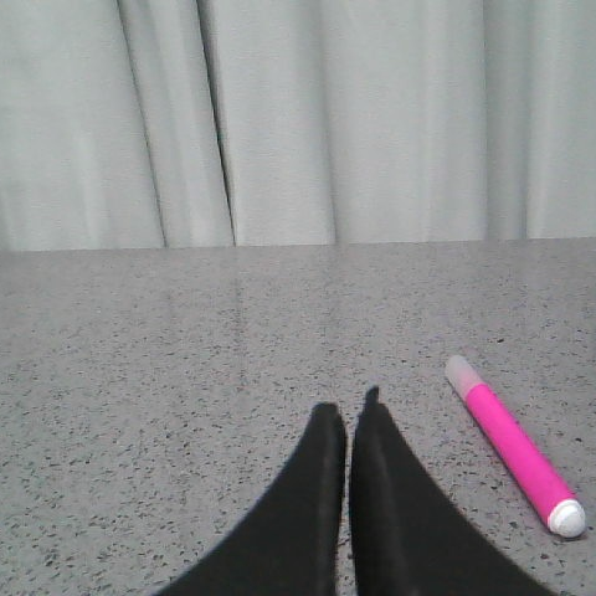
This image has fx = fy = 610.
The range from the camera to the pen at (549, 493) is 24 cm.
